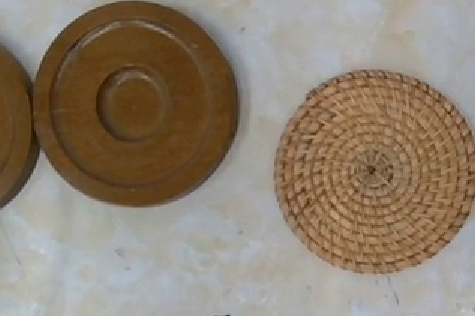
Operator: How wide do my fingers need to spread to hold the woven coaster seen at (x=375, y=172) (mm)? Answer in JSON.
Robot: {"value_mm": 106}
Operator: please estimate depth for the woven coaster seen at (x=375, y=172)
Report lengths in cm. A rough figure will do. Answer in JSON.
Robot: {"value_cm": 31}
